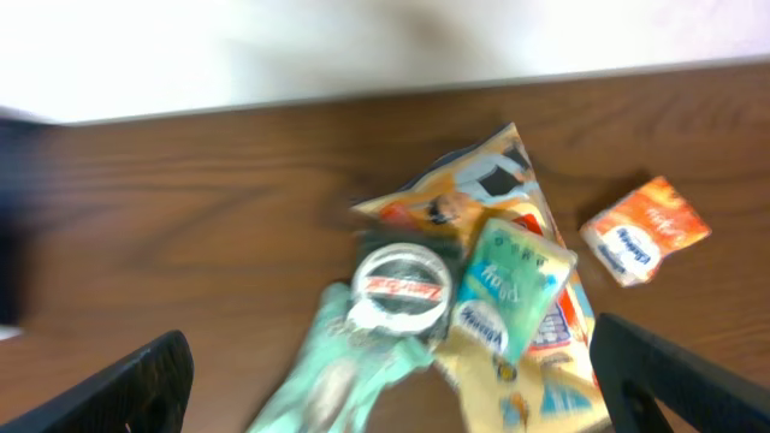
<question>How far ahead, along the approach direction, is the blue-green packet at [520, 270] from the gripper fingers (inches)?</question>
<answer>~4.3 inches.</answer>
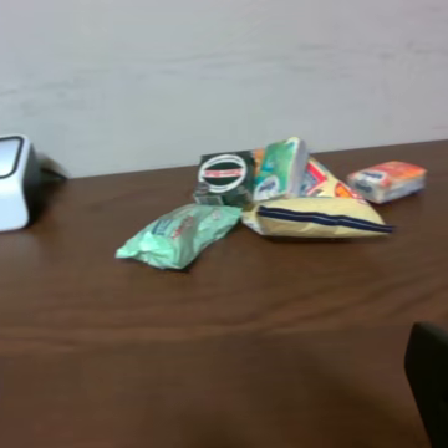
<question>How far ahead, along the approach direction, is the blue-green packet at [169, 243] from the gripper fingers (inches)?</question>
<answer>~10.7 inches.</answer>
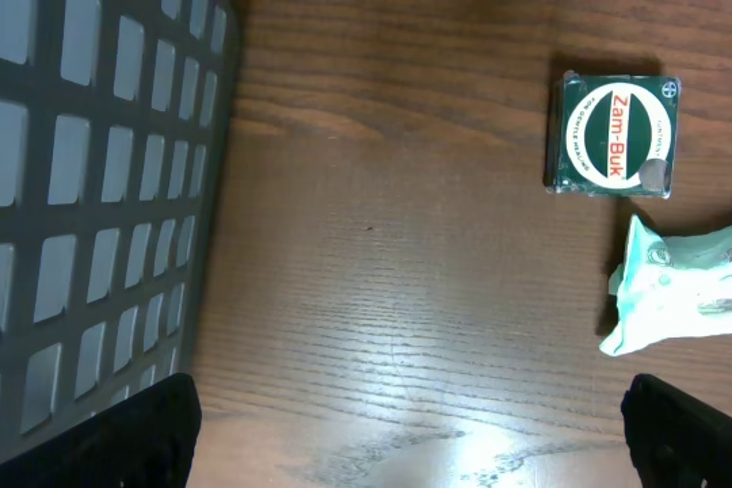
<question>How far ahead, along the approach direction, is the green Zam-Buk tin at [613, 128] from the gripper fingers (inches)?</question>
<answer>~6.5 inches.</answer>
